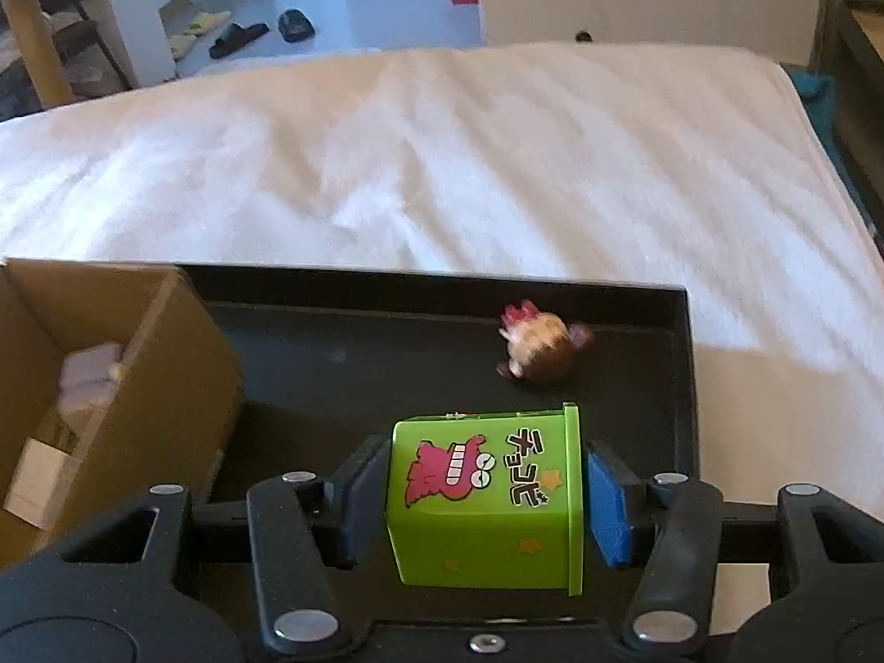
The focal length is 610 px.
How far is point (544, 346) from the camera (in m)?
0.30
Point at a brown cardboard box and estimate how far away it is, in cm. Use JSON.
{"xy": [3, 326], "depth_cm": 28.4}
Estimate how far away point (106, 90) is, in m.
1.56
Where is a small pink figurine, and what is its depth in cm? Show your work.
Position in the image: (544, 349)
Opposite edges: (524, 379), (553, 314)
Size in pixels = √((553 - 524)² + (379 - 314)²) = 71 px
Real size ≈ 3.6 cm
Depth = focal length · real size / size in pixels = 610 · 3.6 / 71 = 30.9 cm
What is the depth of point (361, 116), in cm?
56.7
